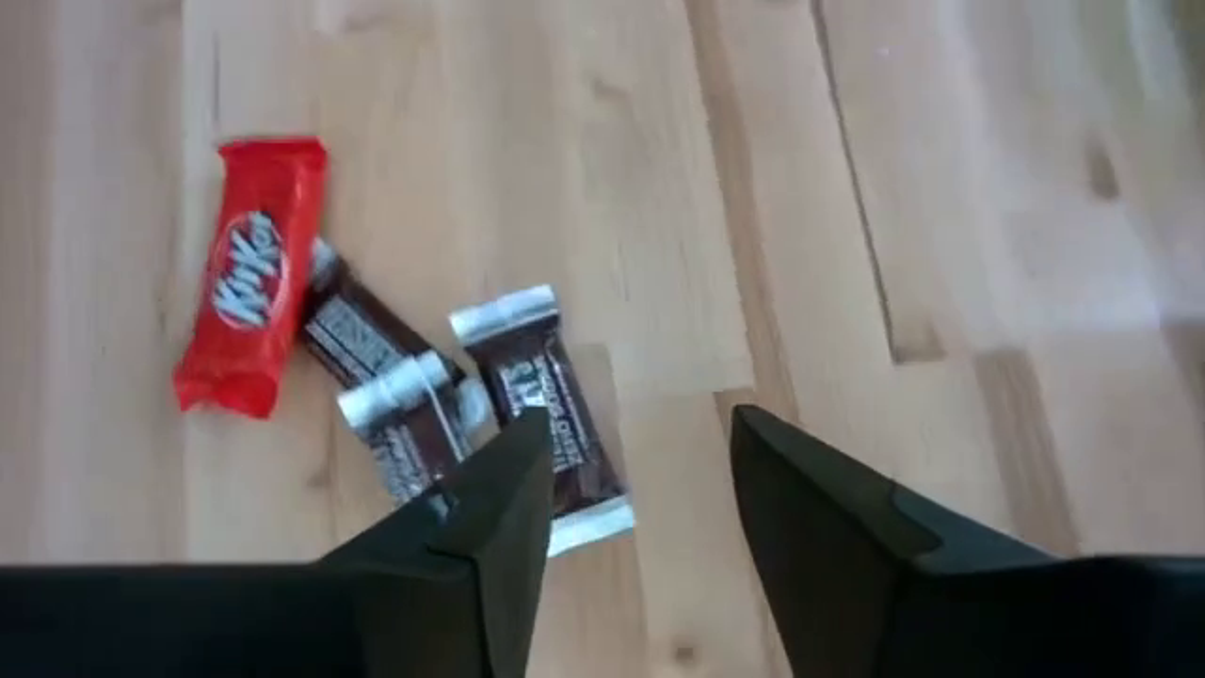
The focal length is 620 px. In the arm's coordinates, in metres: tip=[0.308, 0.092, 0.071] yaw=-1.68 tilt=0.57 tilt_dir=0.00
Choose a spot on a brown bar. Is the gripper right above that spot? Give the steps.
Brown bar: at (573, 441)
Where the gripper would land: (652, 450)
Offset right in the picture ≈ -0.022 m
Offset up in the picture ≈ 0.003 m
Picture right, in the arm's axes = (cos(yaw), sin(yaw)) = (cos(-1.68), sin(-1.68)) = (-0.109, -0.994)
Picture up, in the arm's axes = (-sin(yaw), cos(yaw)) = (0.994, -0.109)
Move = offset right × picture right + offset up × picture up = -0.022 × (-0.109, -0.994) + 0.003 × (0.994, -0.109) = (0.005, 0.022) m
Goal = tip + move = (0.308, 0.092) + (0.005, 0.022) = (0.313, 0.114) m
Distance to move = √(0.005² + 0.022²) = 0.023 m
Lined up (within 0.02 m)? 0.023 ≥ 0.02, so no
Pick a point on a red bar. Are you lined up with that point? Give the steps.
Red bar: at (253, 274)
Where the gripper would land: (652, 450)
Offset right in the picture ≈ -0.117 m
Offset up in the picture ≈ 0.051 m
Picture right, in the arm's axes = (cos(yaw), sin(yaw)) = (cos(-1.68), sin(-1.68)) = (-0.109, -0.994)
Picture up, in the arm's axes = (-sin(yaw), cos(yaw)) = (0.994, -0.109)
Move = offset right × picture right + offset up × picture up = -0.117 × (-0.109, -0.994) + 0.051 × (0.994, -0.109) = (0.063, 0.111) m
Goal = tip + move = (0.308, 0.092) + (0.063, 0.111) = (0.371, 0.203) m
Distance to move = √(0.063² + 0.111²) = 0.128 m
Lined up (within 0.02 m)? 0.128 ≥ 0.02, so no
